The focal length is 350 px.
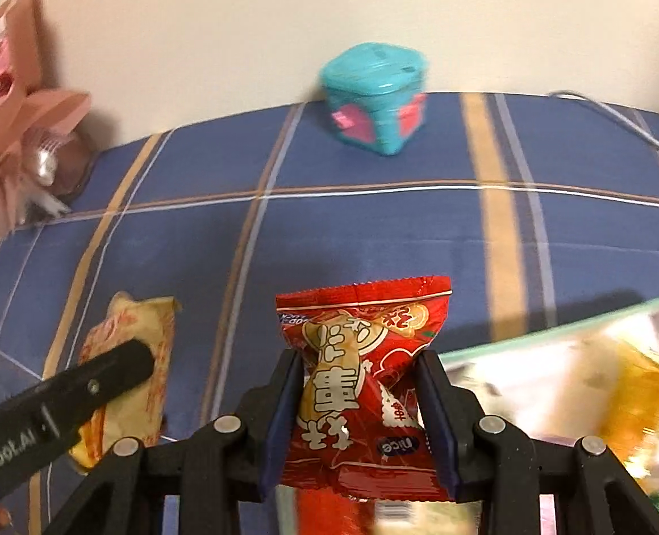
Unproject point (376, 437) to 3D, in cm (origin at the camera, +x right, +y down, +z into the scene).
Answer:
(1.2, 4.7, 8.8)

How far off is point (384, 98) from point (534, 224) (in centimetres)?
15.9

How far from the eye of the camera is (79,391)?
3.51 inches

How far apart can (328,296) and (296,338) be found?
20mm

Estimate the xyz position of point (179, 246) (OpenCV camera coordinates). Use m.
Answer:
(-0.146, -0.020, 0.316)

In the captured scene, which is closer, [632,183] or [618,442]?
[618,442]

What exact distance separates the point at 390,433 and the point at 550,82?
1.381 feet

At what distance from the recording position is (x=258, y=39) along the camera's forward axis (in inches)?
13.02

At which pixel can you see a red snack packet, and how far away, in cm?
(363, 378), 9.4 cm

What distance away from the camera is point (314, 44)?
332 millimetres

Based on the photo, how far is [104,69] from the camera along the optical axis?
0.359m

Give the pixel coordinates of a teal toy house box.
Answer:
(378, 100)

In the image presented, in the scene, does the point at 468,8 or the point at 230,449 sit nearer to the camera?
the point at 230,449

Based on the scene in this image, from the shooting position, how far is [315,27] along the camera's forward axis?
31.4cm

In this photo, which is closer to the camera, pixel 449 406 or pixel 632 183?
pixel 449 406

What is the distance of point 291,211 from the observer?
0.303m

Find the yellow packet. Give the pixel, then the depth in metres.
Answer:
(144,408), 0.122 metres

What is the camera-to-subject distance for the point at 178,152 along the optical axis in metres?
0.405

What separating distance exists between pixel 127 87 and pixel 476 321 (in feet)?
1.689

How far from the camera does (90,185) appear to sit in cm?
44.1
